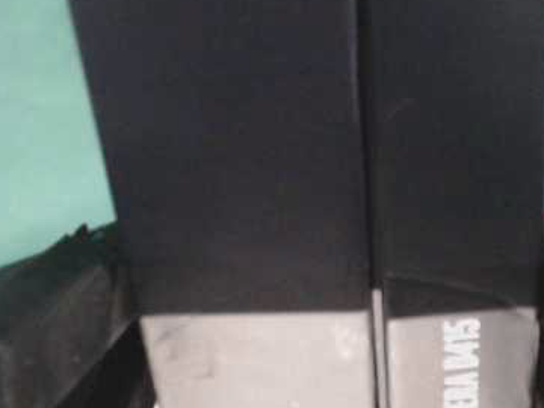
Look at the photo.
Input: Camera distance of the spot at (144,293)? A rough figure will do.
Output: 13 cm.
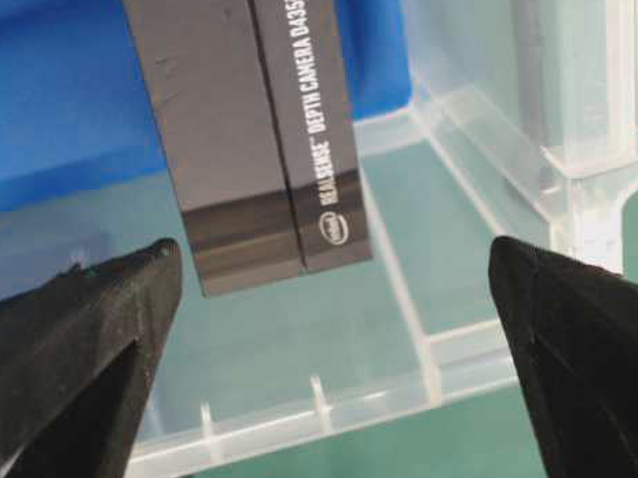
Input: Camera distance of the spot at (497,466)? A rough figure will do.
Output: 49 cm.
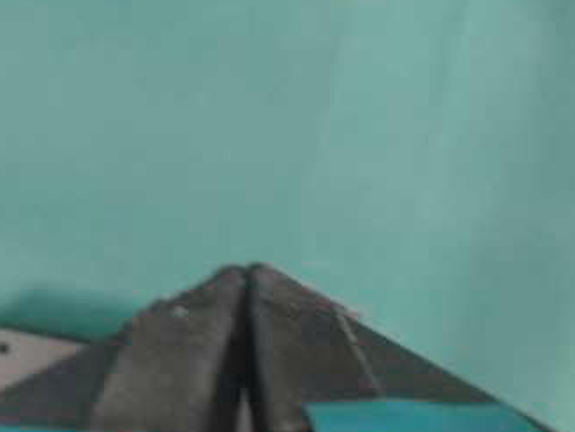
Input: Camera distance of the spot at (552,78)? A rough figure will do.
Output: 43 cm.
